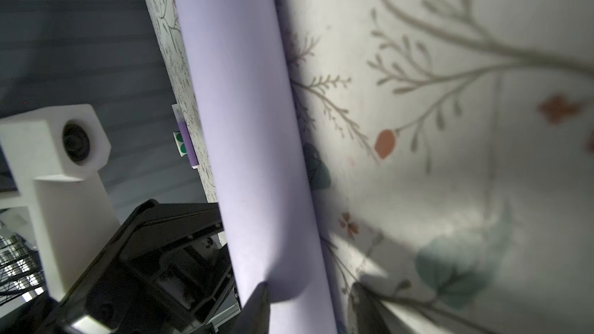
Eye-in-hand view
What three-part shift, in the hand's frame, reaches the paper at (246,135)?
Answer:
left by 23 millimeters, up by 59 millimeters, forward by 12 millimeters
